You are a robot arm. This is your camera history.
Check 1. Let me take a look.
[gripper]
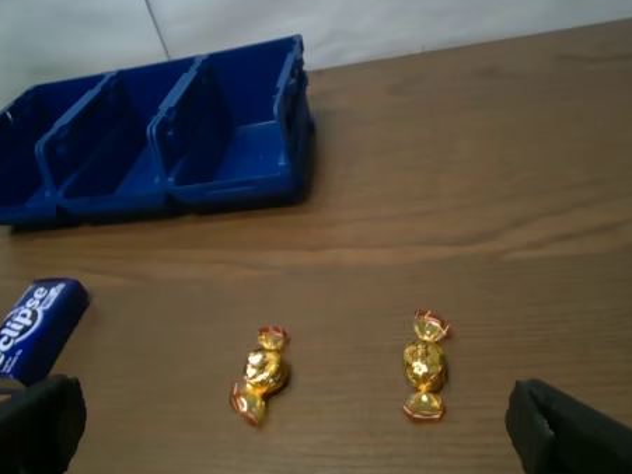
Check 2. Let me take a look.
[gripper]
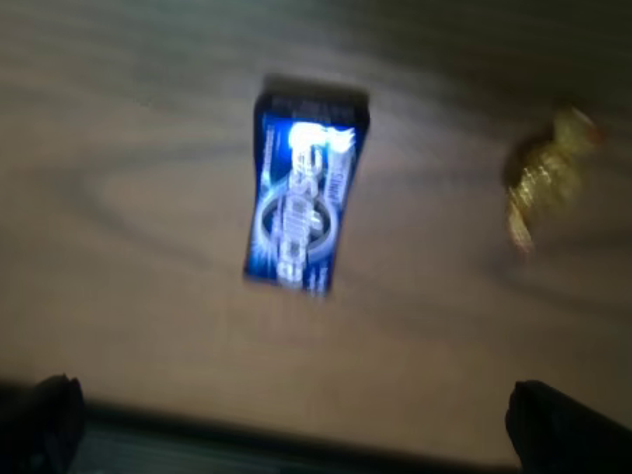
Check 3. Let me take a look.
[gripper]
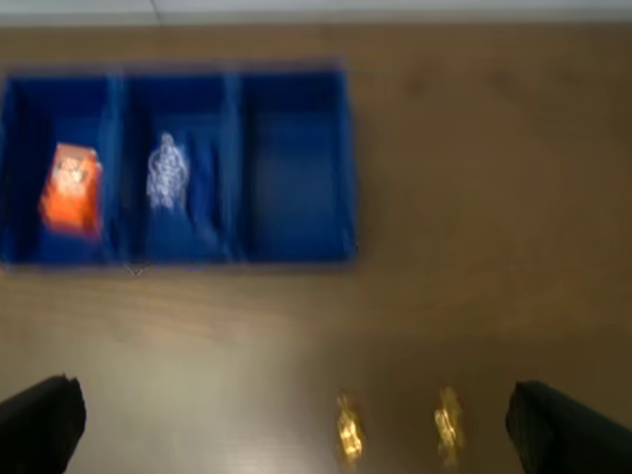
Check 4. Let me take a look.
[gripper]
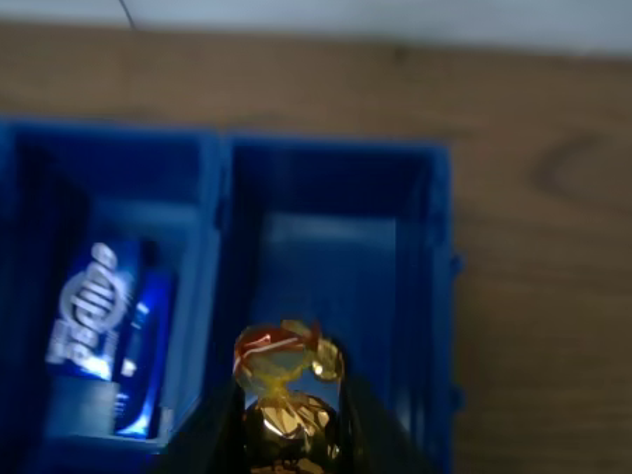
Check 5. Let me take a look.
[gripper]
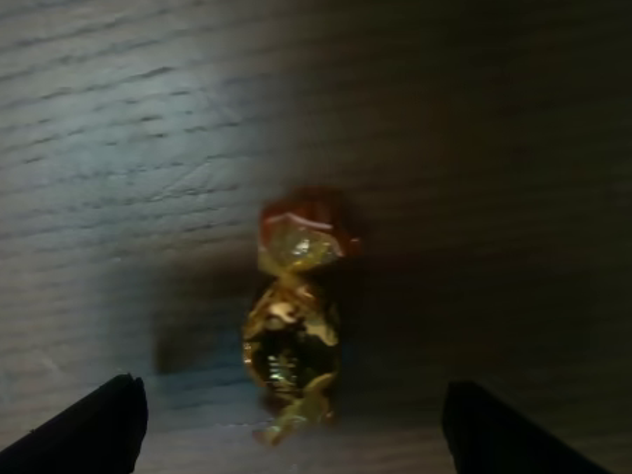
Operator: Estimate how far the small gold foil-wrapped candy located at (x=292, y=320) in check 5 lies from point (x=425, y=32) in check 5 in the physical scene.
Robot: 6.3 centimetres.
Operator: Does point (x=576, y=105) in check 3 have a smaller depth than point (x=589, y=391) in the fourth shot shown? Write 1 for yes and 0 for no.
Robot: 0
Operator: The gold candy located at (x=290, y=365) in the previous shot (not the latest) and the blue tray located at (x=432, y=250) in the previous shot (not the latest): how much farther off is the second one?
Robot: 9.8 centimetres.
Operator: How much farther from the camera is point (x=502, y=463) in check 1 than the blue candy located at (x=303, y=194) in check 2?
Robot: 3.2 centimetres.
